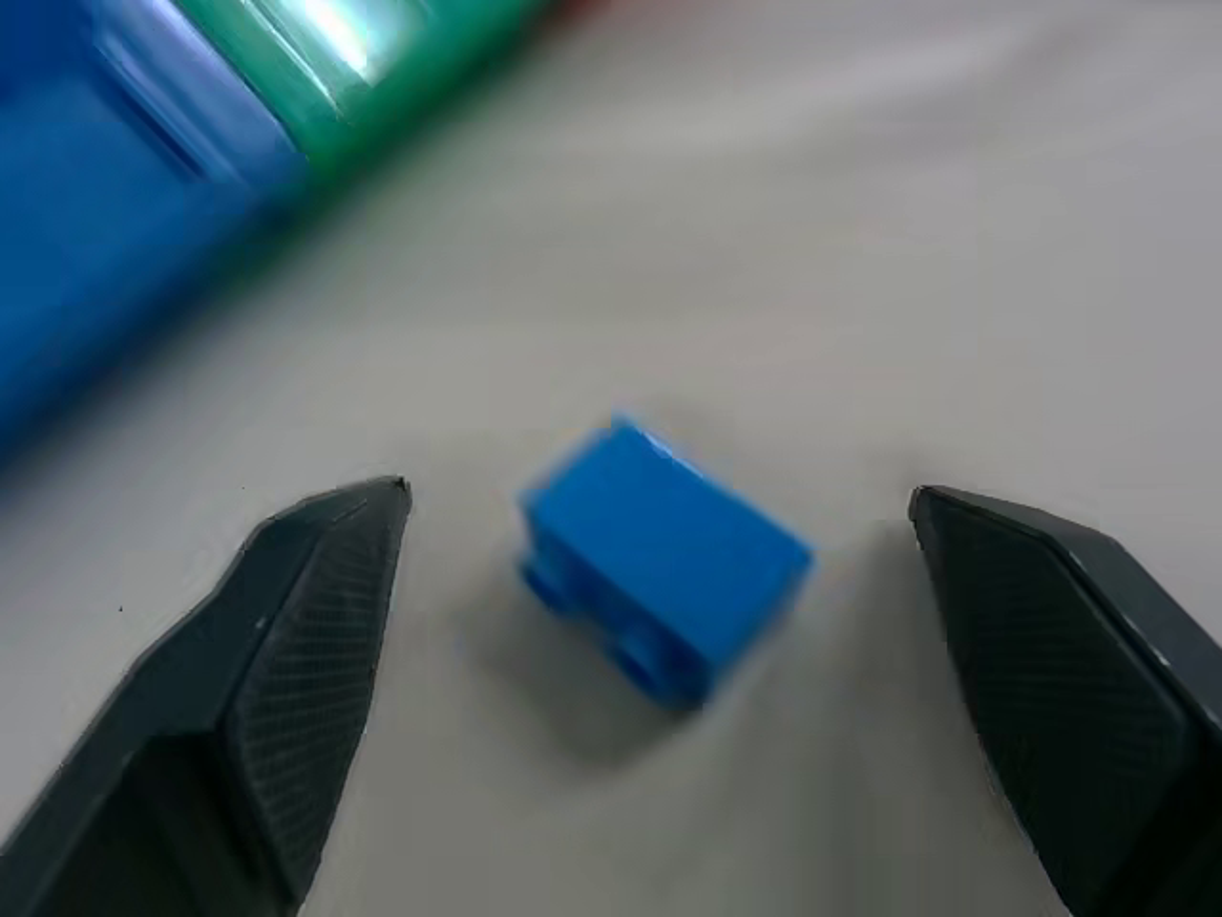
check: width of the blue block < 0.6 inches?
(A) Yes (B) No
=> (B)
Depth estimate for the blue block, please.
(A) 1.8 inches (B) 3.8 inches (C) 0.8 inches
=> (B)
